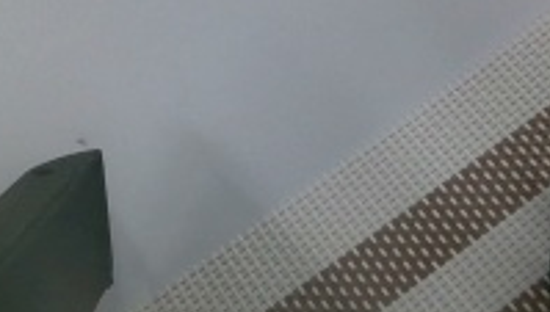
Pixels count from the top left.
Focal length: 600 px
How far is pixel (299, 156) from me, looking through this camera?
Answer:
The camera is 0.115 m from pixel (299, 156).
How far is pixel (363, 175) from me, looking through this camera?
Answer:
The camera is 0.112 m from pixel (363, 175).
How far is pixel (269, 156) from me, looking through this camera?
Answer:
The camera is 0.116 m from pixel (269, 156).
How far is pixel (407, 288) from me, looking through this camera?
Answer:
The camera is 0.105 m from pixel (407, 288).
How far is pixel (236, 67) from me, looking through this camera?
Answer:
The camera is 0.124 m from pixel (236, 67).
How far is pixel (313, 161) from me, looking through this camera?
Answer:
The camera is 0.115 m from pixel (313, 161).
